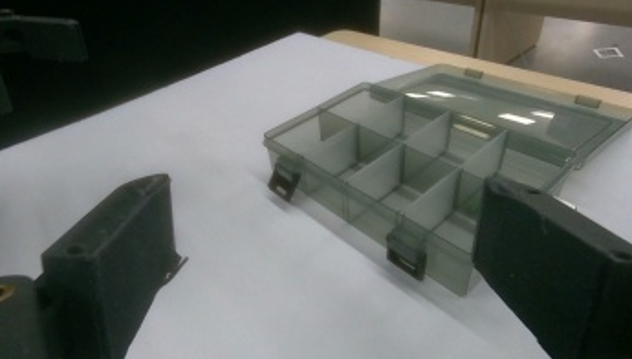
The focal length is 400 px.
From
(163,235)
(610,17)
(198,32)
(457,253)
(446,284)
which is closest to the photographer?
(163,235)

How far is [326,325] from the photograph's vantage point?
240 mm

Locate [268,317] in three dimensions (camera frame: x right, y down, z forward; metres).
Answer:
(-0.030, 0.085, 0.247)

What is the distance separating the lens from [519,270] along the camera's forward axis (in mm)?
84

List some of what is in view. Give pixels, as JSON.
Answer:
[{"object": "box", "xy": [438, 149]}]

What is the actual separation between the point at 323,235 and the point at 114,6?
1.807 feet

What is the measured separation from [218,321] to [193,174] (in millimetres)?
165

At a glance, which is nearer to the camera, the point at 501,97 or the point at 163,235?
the point at 163,235

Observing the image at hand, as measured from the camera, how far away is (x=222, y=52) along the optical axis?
78.3 centimetres

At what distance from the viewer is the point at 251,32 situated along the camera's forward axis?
2.672 feet

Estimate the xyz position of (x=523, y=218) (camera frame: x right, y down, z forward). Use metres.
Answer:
(0.041, 0.008, 0.082)

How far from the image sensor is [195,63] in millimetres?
750

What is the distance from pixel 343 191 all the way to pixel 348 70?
285 millimetres

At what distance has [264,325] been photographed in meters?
0.243

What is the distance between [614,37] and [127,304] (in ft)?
8.105

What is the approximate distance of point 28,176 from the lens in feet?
1.270

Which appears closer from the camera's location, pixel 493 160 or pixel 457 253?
pixel 457 253

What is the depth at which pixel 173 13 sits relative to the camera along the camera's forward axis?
2.235ft
